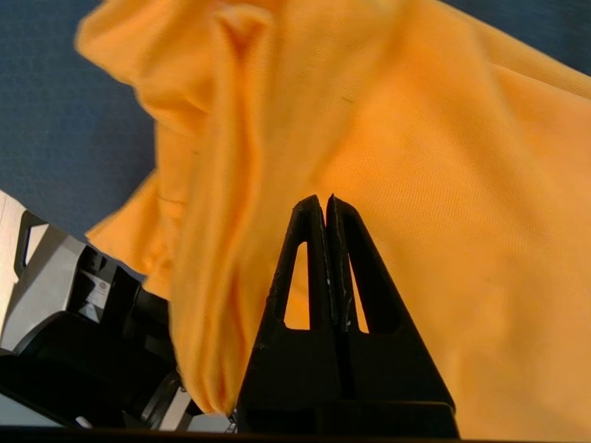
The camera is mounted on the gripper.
- If I'm looking through this camera, how far away is the yellow cloth at pixel x=446, y=153?
- 14.5 centimeters
